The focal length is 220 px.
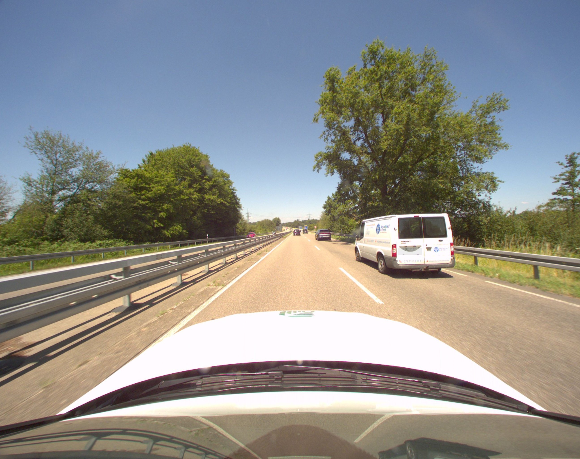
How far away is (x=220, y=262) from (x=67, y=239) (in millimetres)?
18733

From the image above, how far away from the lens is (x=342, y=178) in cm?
2308

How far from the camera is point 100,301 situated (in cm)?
345

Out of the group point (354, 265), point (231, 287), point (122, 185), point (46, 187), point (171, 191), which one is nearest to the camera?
point (231, 287)

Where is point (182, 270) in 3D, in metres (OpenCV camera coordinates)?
(-3.10, 1.15, 6.01)

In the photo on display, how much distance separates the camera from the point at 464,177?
1742 centimetres

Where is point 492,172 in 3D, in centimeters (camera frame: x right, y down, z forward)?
(1526, -422, 1667)

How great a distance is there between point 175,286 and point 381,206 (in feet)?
62.1

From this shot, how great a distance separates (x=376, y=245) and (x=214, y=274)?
5862 mm

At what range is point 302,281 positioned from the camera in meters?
6.30

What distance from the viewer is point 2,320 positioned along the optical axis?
2.36 meters

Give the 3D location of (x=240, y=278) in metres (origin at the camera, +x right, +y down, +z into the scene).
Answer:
(-1.70, 1.58, 6.89)

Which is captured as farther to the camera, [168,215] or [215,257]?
[168,215]

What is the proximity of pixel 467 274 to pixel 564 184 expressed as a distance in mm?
45405

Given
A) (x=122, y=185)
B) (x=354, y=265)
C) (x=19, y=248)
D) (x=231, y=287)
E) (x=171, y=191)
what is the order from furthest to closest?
1. (x=171, y=191)
2. (x=122, y=185)
3. (x=19, y=248)
4. (x=354, y=265)
5. (x=231, y=287)

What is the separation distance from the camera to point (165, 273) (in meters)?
5.34

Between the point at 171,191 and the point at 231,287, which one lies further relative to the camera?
the point at 171,191

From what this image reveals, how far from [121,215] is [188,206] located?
9312 mm

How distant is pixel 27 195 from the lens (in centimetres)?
1819

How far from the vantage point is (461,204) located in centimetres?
1849

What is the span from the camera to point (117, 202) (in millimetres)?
20933

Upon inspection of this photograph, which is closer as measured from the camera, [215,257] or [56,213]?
[215,257]

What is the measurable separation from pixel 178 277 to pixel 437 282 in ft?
24.4
